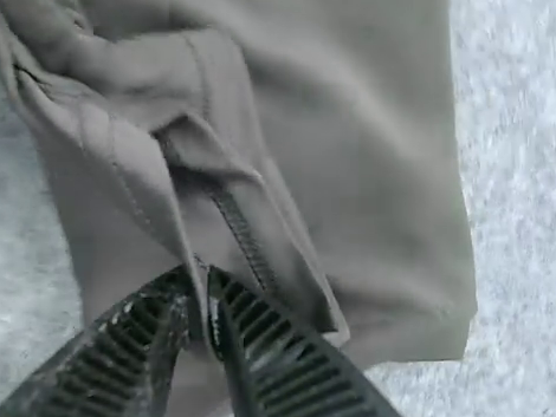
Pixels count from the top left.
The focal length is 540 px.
Operator: The shirt at x=341, y=109 is how far from the camera?
Robot: approx. 18.0 cm
Operator: What's the camera's distance to the surface at x=162, y=108?
Robot: approx. 15.3 cm
Operator: distance from camera to the surface at x=394, y=53?
Robot: approx. 18.7 cm
Operator: Depth check: is the surface at x=376, y=349 in front of the surface at x=328, y=49 from the camera's point of view? True or false?
Robot: false
